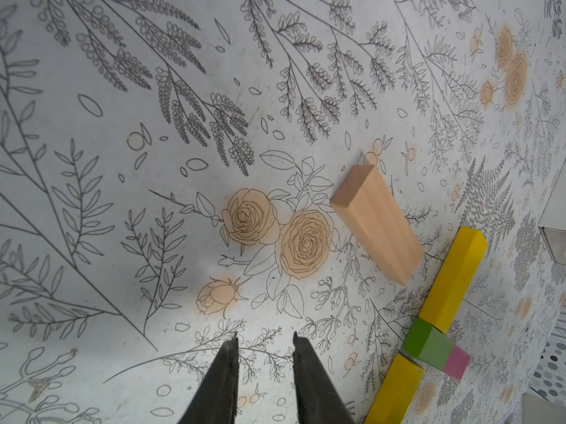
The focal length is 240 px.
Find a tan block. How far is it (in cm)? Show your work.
Position in the image: (377, 223)
Opposite edges: (356, 239), (402, 212)
Span in pixels = √((402 - 356)² + (239 - 212)²) = 53 px
Actual span ≈ 3.4 cm
Depth = focal length × actual span / span in pixels = 240 × 3.4 / 53 = 15.4 cm
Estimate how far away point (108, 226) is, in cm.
9.0
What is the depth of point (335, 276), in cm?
15.6
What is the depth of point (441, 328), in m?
0.214
